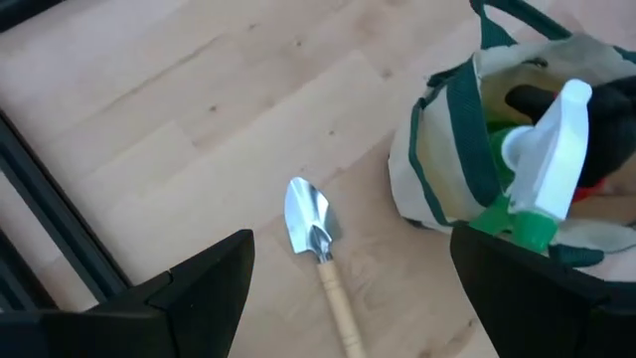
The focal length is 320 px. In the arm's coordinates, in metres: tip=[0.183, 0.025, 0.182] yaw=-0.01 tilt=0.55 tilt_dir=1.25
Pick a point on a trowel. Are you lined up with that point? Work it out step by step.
Trowel: at (310, 219)
Going straight down, the gripper lands at: (294, 239)
Gap right in the image: about 0.015 m
Gap up in the image: about 0.018 m
Image right, in the arm's axes = (cos(yaw), sin(yaw)) = (cos(-0.01), sin(-0.01)) = (1.000, -0.010)
Image up, in the arm's axes = (-sin(yaw), cos(yaw)) = (0.010, 1.000)
Move = gap right * image right + gap up * image up = 0.015 * (1.000, -0.010) + 0.018 * (0.010, 1.000) = (0.015, 0.018) m
Target = tip + move = (0.183, 0.025) + (0.015, 0.018) = (0.198, 0.043) m
Length of the move = sqrt(0.015^2 + 0.018^2) = 0.023 m
Lined up (within 0.02 m)? 0.023 >= 0.02, so no
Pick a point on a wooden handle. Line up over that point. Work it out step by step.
Wooden handle: at (339, 301)
Going straight down, the gripper lands at: (294, 239)
Gap right in the image: about 0.040 m
Gap up in the image: about -0.056 m
Image right, in the arm's axes = (cos(yaw), sin(yaw)) = (cos(-0.01), sin(-0.01)) = (1.000, -0.010)
Image up, in the arm's axes = (-sin(yaw), cos(yaw)) = (0.010, 1.000)
Move = gap right * image right + gap up * image up = 0.040 * (1.000, -0.010) + (-0.056) * (0.010, 1.000) = (0.039, -0.056) m
Target = tip + move = (0.183, 0.025) + (0.039, -0.056) = (0.222, -0.031) m
Length of the move = sqrt(0.039^2 + (-0.056)^2) = 0.068 m
Lined up before the move (within 0.02 m)? 0.068 >= 0.02, so no
